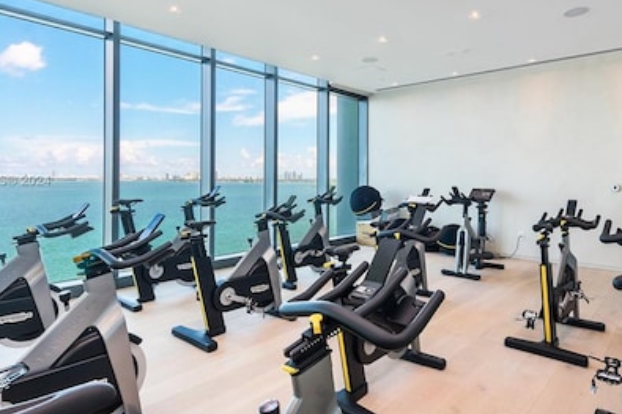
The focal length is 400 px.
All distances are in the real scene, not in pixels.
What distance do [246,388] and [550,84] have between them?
6.35 meters

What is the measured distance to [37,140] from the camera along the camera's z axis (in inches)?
195

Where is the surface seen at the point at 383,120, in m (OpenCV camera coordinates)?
(1.62, -1.89, 8.46)

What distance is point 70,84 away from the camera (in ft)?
17.3

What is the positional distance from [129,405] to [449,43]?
521 cm

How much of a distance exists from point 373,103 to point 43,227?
6641 mm

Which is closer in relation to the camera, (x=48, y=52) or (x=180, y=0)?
(x=180, y=0)

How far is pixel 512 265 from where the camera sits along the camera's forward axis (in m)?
6.18

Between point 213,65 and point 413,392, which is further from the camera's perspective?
point 213,65

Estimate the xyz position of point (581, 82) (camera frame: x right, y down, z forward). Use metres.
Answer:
(4.30, -1.96, 5.80)

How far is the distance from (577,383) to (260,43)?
16.7 feet

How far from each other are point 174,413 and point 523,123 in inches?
255

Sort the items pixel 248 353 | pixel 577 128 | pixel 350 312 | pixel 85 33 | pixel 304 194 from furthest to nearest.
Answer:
pixel 304 194 > pixel 577 128 > pixel 85 33 > pixel 248 353 > pixel 350 312

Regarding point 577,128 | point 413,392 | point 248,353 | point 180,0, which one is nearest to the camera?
point 413,392

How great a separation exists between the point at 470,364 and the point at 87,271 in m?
2.63

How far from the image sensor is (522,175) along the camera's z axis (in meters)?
6.49

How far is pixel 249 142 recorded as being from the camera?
670cm

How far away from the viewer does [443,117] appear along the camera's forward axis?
7.49m

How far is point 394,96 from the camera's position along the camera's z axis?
8268mm

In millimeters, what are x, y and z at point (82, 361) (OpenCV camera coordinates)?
(-1164, 793, 2295)

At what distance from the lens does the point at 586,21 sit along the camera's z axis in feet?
13.8

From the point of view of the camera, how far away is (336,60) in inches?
245

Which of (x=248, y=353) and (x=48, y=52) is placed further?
(x=48, y=52)
